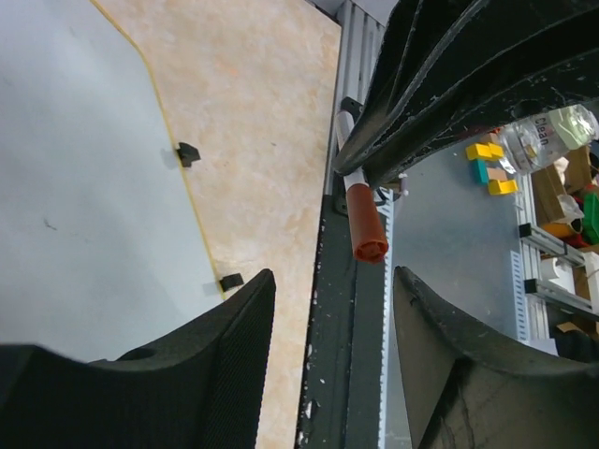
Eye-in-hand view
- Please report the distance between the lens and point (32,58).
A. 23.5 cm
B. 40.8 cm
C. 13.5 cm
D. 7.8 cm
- A
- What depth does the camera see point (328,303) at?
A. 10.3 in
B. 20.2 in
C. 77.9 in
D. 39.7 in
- B
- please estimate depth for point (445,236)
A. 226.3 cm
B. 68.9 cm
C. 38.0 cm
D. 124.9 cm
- B
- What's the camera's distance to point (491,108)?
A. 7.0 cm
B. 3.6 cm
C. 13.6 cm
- C
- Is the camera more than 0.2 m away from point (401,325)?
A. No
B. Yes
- A
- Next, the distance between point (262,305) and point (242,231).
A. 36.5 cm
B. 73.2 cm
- A
